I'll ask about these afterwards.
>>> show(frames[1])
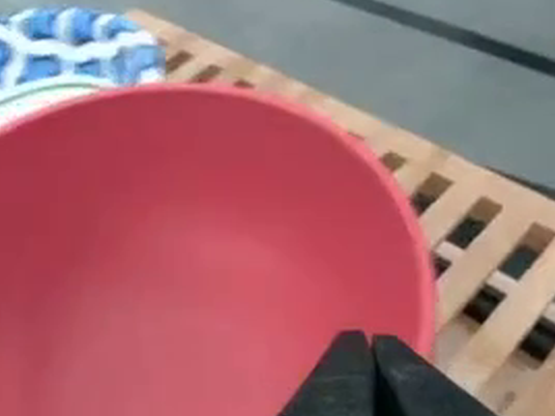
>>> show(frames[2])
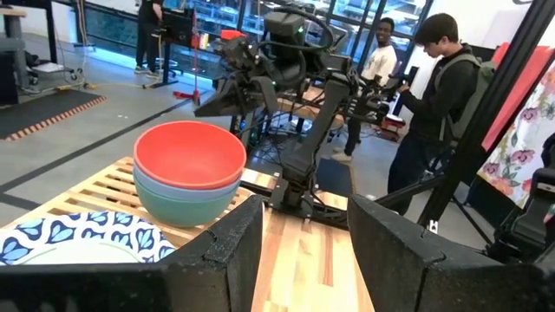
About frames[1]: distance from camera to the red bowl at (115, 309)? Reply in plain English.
20.8 centimeters, roughly.
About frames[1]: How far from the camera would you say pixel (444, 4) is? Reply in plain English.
Depth: 241.5 centimeters.
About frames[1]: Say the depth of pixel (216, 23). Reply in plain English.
I'd estimate 255.8 centimeters.
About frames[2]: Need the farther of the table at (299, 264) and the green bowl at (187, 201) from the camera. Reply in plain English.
The table is the farther one.
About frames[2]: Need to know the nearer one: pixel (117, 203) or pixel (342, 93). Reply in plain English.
Going with pixel (117, 203).
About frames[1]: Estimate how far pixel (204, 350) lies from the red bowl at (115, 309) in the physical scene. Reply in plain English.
They're about 3.1 centimeters apart.
